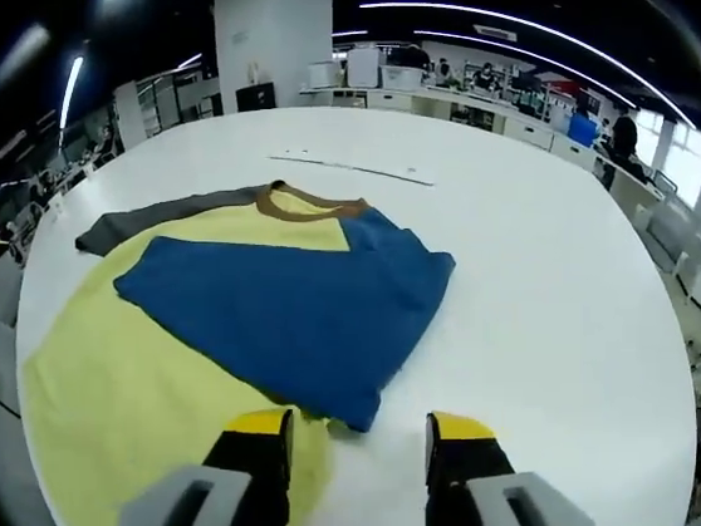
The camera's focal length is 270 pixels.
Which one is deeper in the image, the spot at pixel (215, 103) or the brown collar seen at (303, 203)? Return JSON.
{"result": "spot at pixel (215, 103)"}
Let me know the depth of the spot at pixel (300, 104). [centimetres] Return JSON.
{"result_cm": 243.0}
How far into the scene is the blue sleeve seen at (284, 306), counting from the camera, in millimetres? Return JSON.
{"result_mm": 178}
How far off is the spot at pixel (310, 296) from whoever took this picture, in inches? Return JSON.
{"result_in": 7.3}
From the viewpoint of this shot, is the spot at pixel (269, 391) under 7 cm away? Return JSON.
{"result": false}
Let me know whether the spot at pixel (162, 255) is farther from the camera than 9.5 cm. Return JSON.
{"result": true}
